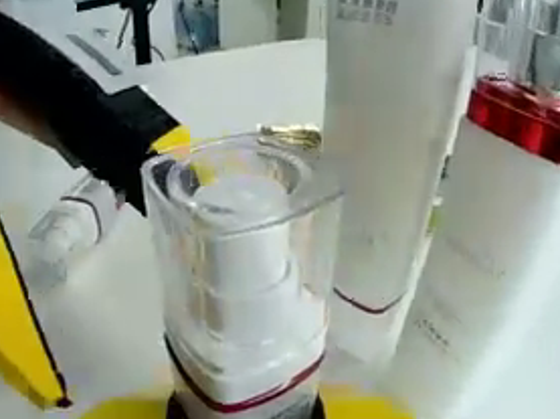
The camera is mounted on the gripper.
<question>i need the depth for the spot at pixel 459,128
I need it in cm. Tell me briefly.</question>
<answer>The camera is separated from the spot at pixel 459,128 by 10.7 cm.</answer>
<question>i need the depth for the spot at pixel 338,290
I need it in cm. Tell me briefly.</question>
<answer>The camera is separated from the spot at pixel 338,290 by 17.1 cm.</answer>
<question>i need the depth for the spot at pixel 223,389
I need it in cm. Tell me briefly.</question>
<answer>The camera is separated from the spot at pixel 223,389 by 7.3 cm.</answer>
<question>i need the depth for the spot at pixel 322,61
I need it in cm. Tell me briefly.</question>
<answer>The camera is separated from the spot at pixel 322,61 by 66.7 cm.</answer>
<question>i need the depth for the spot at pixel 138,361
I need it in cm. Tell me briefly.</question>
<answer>The camera is separated from the spot at pixel 138,361 by 17.6 cm.</answer>
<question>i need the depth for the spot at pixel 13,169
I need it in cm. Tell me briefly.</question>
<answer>The camera is separated from the spot at pixel 13,169 by 33.2 cm.</answer>
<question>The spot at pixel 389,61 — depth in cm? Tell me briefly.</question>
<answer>The spot at pixel 389,61 has a depth from the camera of 12.2 cm.</answer>
